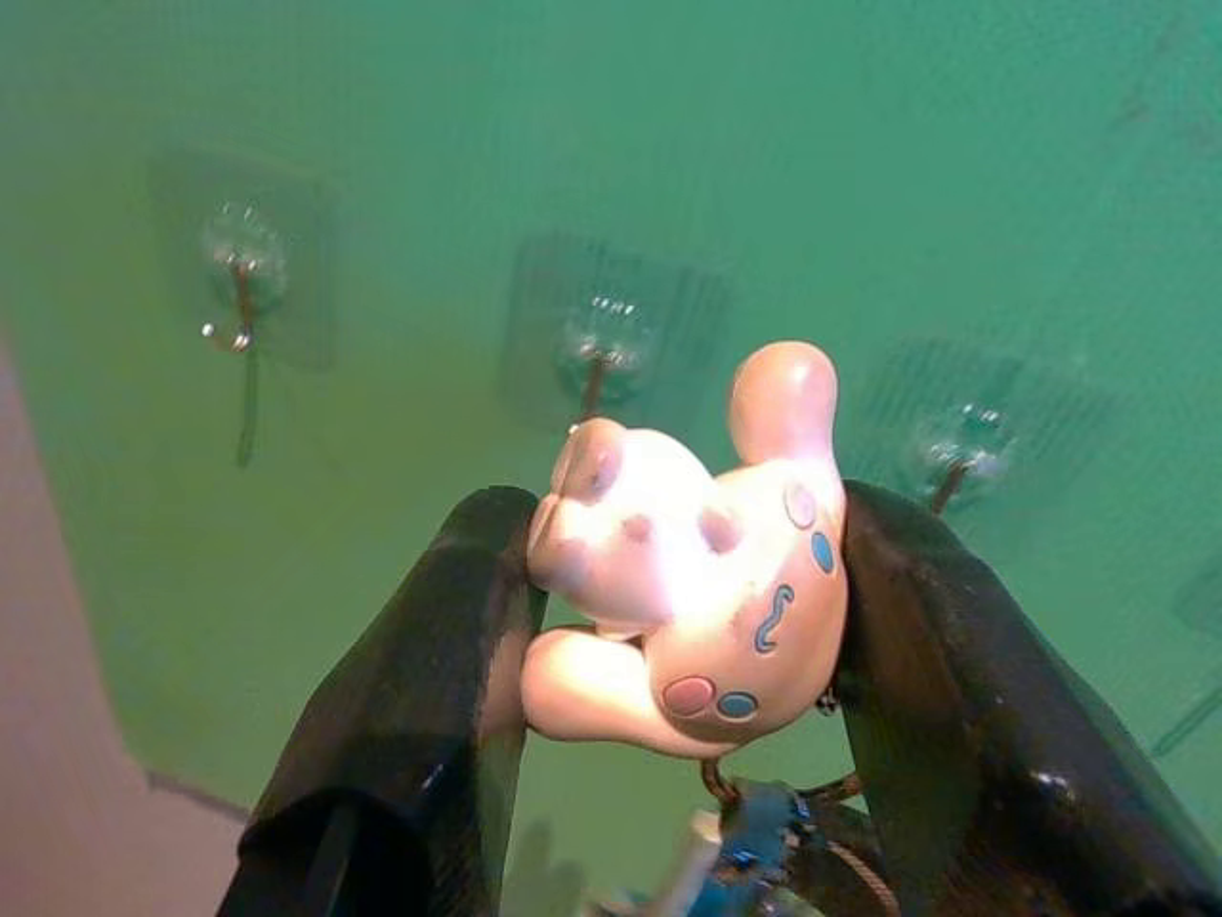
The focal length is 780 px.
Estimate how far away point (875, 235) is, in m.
0.175
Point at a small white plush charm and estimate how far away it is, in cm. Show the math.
Pixel: (707, 577)
Edge pixels: (529, 550), (839, 550)
Span in pixels = 839 - 529 = 310 px
Actual span ≈ 3.4 cm
Depth = focal length · actual span / span in pixels = 780 · 3.4 / 310 = 8.6 cm
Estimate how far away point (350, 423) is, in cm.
23.9
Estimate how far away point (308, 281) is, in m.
0.215
